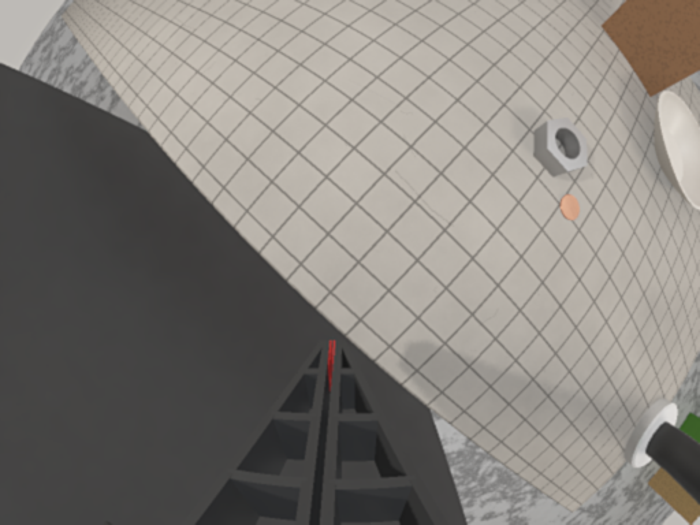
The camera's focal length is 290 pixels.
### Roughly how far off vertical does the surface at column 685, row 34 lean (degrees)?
0 degrees.

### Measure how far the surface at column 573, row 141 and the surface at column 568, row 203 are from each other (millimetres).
48 millimetres.

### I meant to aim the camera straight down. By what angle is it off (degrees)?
5 degrees.

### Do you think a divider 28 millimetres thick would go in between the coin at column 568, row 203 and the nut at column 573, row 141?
No.

